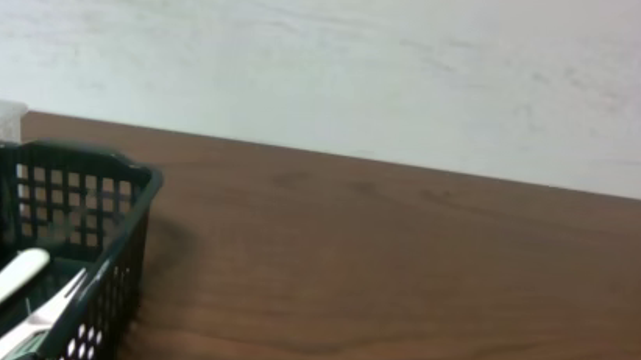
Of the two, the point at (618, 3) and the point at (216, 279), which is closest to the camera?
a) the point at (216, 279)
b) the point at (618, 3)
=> a
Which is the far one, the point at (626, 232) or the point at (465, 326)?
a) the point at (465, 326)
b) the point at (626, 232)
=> b
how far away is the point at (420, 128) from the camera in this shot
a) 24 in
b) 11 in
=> a
